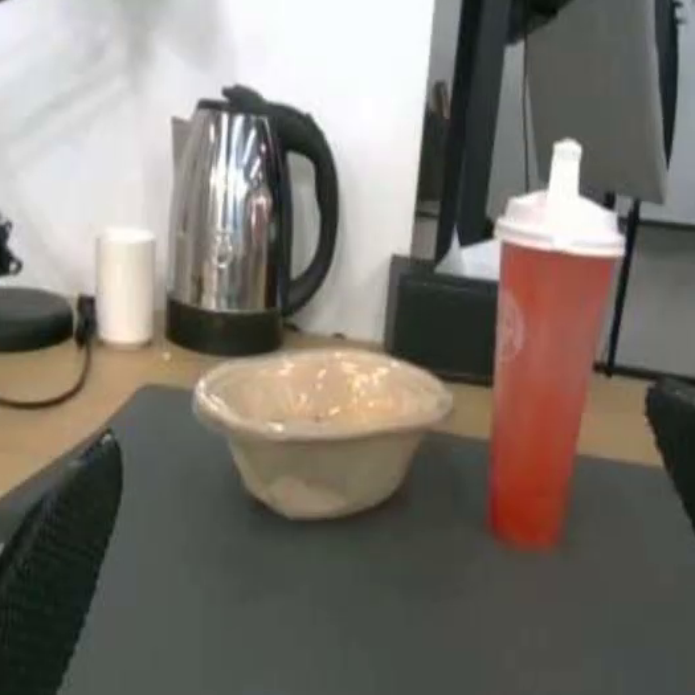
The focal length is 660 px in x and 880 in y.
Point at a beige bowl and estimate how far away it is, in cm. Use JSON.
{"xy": [321, 433], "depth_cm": 42.2}
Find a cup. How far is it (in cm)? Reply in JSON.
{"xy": [126, 248], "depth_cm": 72.6}
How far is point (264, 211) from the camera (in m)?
0.77
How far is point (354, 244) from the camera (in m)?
0.89
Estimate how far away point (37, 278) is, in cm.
94.4
